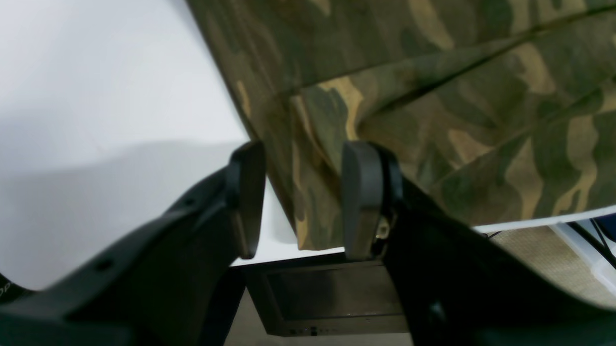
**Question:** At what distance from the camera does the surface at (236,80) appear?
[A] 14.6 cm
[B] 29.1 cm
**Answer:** [A]

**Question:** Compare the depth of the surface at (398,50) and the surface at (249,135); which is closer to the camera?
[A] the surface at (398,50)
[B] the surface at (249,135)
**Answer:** [A]

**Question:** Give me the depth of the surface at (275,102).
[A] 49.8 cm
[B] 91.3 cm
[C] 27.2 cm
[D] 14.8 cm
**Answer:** [D]

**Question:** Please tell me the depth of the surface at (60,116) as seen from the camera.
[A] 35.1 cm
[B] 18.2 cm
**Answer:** [B]

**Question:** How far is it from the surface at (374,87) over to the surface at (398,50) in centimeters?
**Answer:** 2.0 cm

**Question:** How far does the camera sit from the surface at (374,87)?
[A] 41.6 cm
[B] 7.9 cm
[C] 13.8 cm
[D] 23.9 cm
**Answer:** [C]

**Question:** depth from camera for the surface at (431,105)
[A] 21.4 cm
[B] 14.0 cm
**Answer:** [B]

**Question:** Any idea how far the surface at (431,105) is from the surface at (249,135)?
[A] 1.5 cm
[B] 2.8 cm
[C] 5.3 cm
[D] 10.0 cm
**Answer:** [D]

